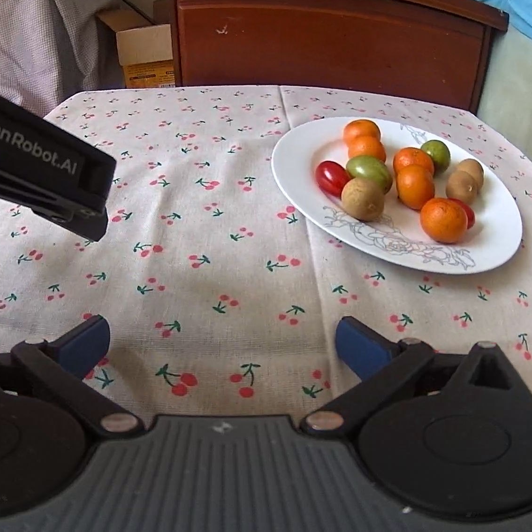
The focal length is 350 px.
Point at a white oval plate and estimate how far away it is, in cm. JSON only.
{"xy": [494, 246], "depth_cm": 17.6}
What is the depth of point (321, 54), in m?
0.398
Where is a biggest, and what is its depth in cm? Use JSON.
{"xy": [362, 199], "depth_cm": 19.3}
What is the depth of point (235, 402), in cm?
13.0
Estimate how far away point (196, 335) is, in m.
0.156
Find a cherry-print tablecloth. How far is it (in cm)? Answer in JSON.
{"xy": [208, 223], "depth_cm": 22.1}
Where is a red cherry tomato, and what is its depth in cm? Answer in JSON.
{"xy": [332, 177], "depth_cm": 22.1}
